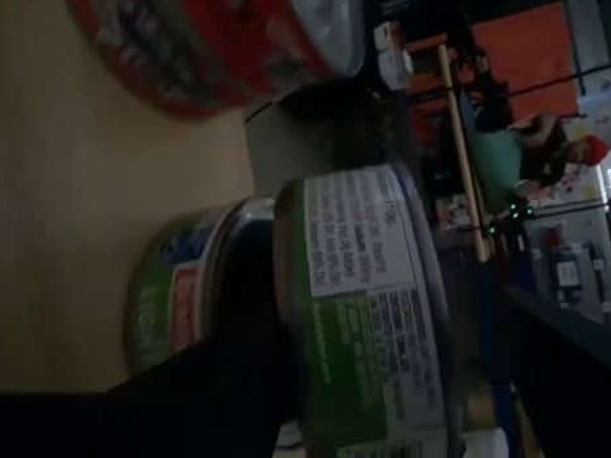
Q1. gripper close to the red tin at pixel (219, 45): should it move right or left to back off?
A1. Right

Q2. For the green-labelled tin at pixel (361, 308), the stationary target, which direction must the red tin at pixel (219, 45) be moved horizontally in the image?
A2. Right

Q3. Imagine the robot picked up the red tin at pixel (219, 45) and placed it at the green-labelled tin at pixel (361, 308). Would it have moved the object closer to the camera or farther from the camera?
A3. Closer

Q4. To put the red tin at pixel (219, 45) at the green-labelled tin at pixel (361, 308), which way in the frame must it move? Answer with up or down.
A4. Down

